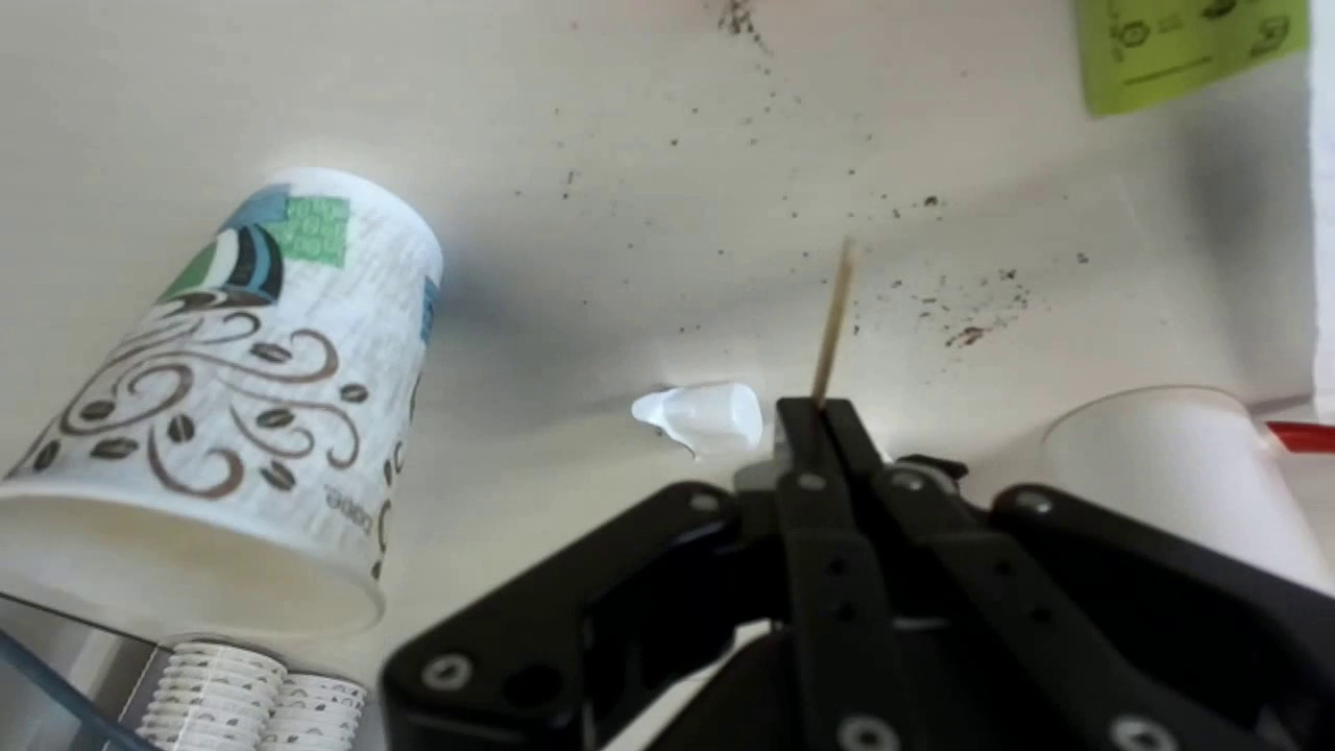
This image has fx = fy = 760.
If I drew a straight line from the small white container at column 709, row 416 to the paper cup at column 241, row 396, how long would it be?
16.2 cm.
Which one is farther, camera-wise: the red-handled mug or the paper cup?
The red-handled mug.
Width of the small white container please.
2.7 cm.
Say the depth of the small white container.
28.8 cm.
